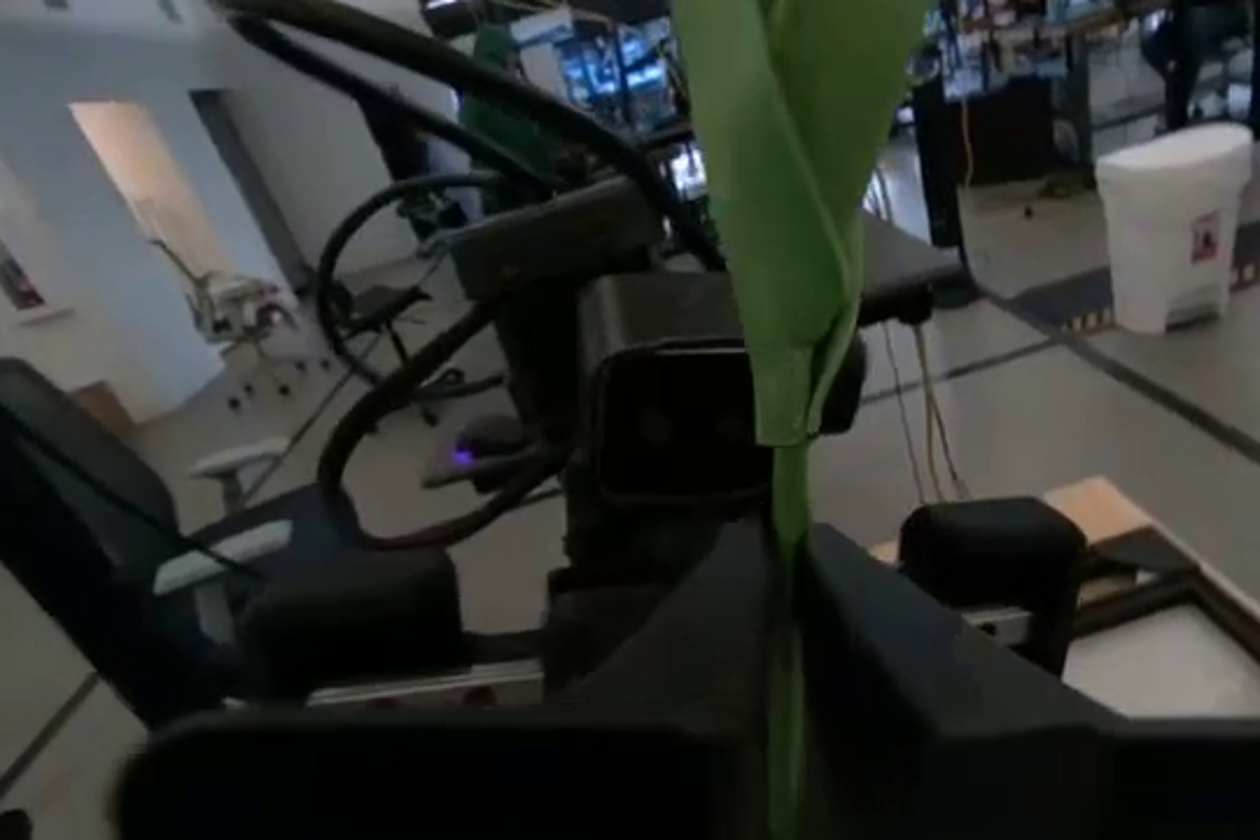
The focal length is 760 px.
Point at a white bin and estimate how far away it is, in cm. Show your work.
Pixel: (1174, 222)
Opposite edges: (1171, 132), (1194, 318)
Apparent size = √((1194 − 1171)² + (318 − 132)²) = 187 px
Real size ≈ 66.0 cm
Depth = focal length × real size ÷ apparent size = 760 × 66.0 ÷ 187 = 268.2 cm
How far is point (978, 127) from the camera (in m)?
4.58
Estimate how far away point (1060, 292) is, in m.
3.27
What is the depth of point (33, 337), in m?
4.17
